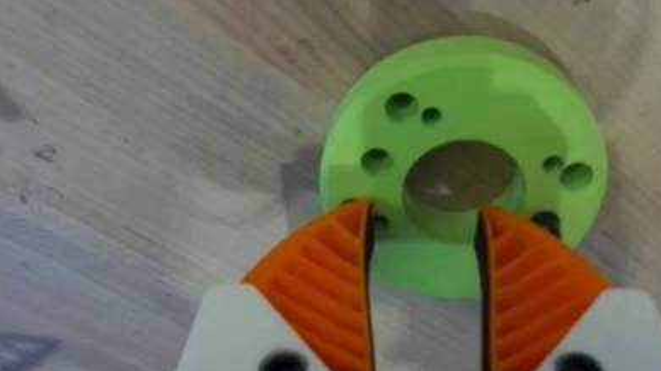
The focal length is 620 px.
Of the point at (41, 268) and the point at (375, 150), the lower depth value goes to the point at (375, 150).
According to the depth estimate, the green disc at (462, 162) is 20.3 cm from the camera.
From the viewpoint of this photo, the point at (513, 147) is 19.4 cm away.
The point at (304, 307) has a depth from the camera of 16.0 cm.
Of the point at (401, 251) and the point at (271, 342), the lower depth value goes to the point at (271, 342).
